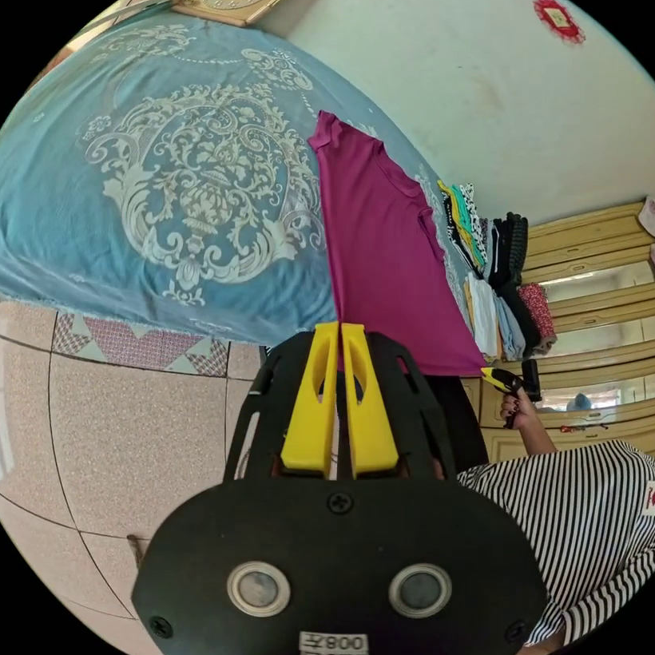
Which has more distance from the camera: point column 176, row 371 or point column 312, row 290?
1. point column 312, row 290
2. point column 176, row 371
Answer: 2.
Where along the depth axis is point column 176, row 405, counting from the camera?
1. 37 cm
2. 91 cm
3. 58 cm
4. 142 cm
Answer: 3.
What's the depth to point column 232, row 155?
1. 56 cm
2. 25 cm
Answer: 2.
